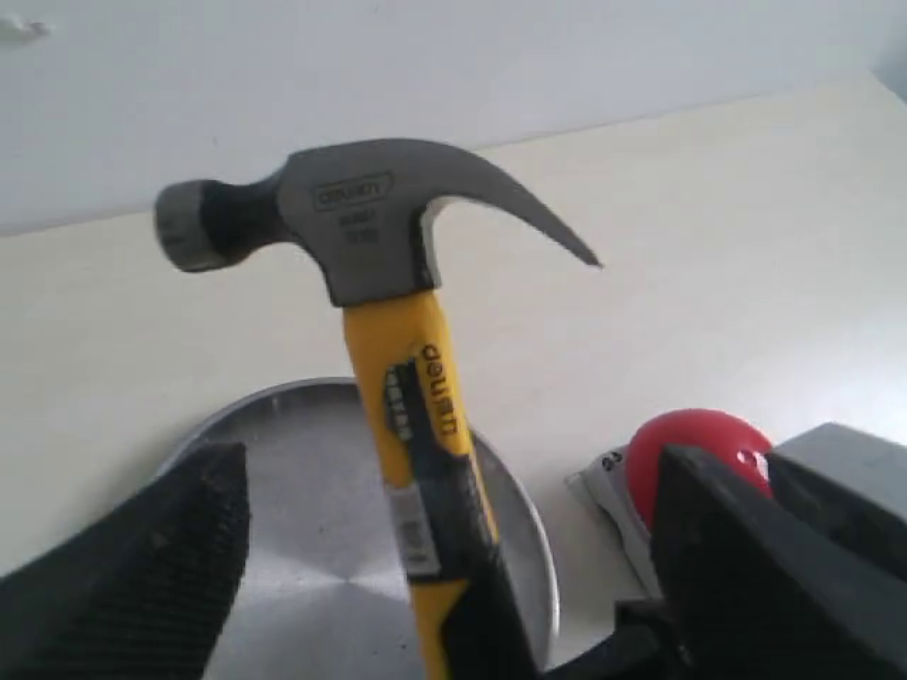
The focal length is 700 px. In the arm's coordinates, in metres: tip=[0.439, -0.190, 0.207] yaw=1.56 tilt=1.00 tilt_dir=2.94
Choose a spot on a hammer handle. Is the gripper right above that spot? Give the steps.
Hammer handle: pixel (398, 339)
Spot straight below the gripper: (392, 573)
Gap right in the image ≈ -0.008 m
Gap up in the image ≈ 0.042 m
Image right, in the arm's axes = (cos(yaw), sin(yaw)) = (cos(1.56), sin(1.56)) = (0.011, 1.000)
Image up, in the arm's axes = (-sin(yaw), cos(yaw)) = (-1.000, 0.011)
Move = gap right × image right + gap up × image up = -0.008 × (0.011, 1.000) + 0.042 × (-1.000, 0.011) = (-0.042, -0.008) m
New position = tip + move = (0.439, -0.190) + (-0.042, -0.008) = (0.397, -0.198) m
Length of the move = √((-0.042)² + (-0.008)²) = 0.043 m
Lined up (within 0.02 m)? 0.043 ≥ 0.02, so no
